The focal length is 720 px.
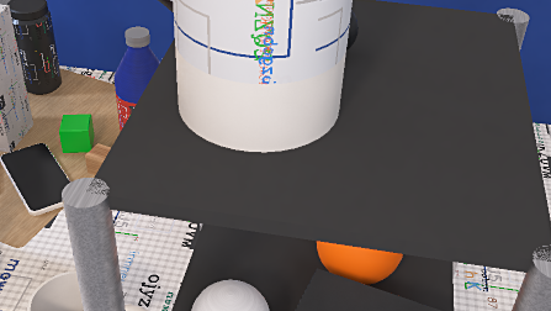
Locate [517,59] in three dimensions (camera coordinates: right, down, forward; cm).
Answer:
(14.8, -5.8, 44.6)

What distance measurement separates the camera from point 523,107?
1.326 feet

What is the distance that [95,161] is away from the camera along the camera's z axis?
38.69 inches

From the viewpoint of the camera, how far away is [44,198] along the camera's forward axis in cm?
94.7

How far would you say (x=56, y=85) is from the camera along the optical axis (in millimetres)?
1152

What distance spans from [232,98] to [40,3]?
2.740ft

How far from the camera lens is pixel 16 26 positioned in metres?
1.07

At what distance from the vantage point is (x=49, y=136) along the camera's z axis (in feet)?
3.50

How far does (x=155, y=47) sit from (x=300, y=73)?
1.25 meters

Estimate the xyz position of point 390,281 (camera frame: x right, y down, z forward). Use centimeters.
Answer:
(9.2, 10.1, 57.7)

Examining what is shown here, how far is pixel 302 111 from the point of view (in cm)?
35.4

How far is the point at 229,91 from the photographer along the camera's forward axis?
1.125 feet
